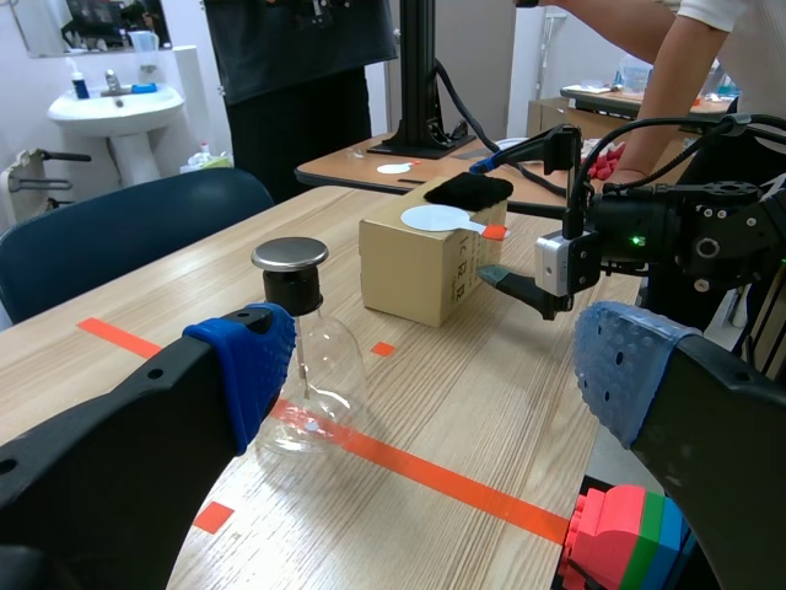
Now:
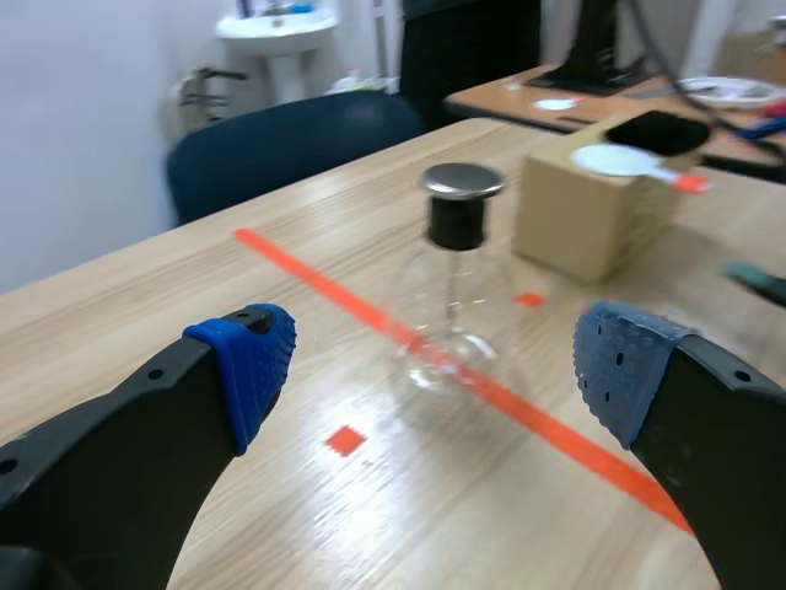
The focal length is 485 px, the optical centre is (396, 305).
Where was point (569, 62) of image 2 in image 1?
[400, 131]
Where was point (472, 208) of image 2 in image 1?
[305, 276]
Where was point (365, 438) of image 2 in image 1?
[232, 510]
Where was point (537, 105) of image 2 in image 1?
[379, 170]
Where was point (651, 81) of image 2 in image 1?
[473, 143]
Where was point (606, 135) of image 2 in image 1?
[424, 198]
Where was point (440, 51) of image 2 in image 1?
[286, 126]
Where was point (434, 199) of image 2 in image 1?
[267, 273]
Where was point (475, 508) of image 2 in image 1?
[345, 553]
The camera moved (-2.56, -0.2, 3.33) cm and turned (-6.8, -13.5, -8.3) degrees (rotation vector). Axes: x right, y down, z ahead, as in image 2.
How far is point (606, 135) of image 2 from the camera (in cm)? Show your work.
In image 1: (424, 198)
Lens distortion: small
Corrected for the turn = (424, 198) rotated by (6.8, 13.5, 8.3) degrees = (567, 143)
Shift in x = 567 - 606 = -39 px
Pixels from centre = 567 - 396 = 171 px
Depth = (focal length × move right - pixels from centre × move ahead) / shift = (485 × (-2.56) - 171 × 3.33) / (-39) = (-1241.6 - 569.43) / (-39) = -1811.03 / (-39) = 46.4 cm
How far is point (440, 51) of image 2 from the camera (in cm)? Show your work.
In image 1: (286, 126)
Lens distortion: small
Corrected for the turn = (286, 126) rotated by (6.8, 13.5, 8.3) degrees = (431, 55)
Shift in x = 431 - 440 = -9 px, too small to triangulate
Estimated depth ≈ 125.6 cm
